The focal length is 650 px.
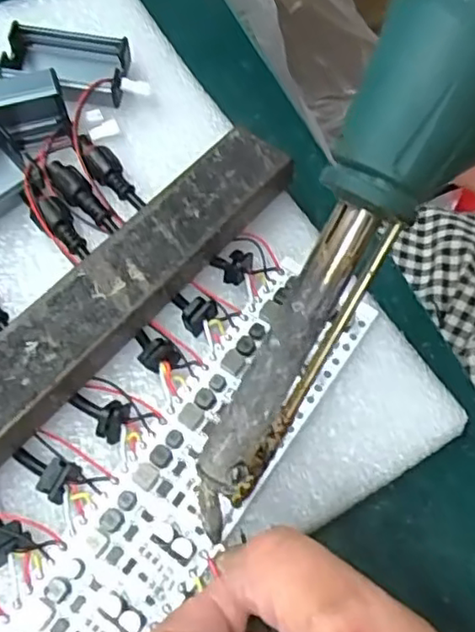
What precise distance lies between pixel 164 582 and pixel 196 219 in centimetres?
12.1

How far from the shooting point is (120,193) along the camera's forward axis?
0.260m

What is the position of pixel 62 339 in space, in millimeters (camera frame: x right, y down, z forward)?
(-57, 7, 214)

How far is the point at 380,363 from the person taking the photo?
9.09 inches

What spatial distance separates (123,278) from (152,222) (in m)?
0.025

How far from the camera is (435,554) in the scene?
0.720 feet

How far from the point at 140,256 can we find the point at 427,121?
0.114 meters

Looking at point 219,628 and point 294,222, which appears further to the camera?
point 294,222

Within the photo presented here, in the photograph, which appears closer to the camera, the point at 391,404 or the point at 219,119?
the point at 391,404

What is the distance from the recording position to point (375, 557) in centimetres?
22.0

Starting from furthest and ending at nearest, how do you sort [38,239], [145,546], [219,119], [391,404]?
1. [219,119]
2. [38,239]
3. [391,404]
4. [145,546]

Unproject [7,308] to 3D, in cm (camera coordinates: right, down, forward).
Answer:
(-8.5, -0.3, 24.0)

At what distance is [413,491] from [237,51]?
0.222 meters

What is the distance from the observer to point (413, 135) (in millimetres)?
152

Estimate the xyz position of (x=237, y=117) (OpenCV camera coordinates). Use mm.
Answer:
(0, -94, 300)

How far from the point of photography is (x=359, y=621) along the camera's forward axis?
0.480 ft

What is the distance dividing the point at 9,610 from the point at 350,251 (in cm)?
14.1

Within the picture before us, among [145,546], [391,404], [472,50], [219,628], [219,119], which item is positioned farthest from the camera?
[219,119]

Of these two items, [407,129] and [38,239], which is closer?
[407,129]

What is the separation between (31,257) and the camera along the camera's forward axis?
0.827 feet

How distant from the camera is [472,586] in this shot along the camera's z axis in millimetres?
215

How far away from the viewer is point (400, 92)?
0.155 meters

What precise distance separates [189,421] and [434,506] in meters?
0.089
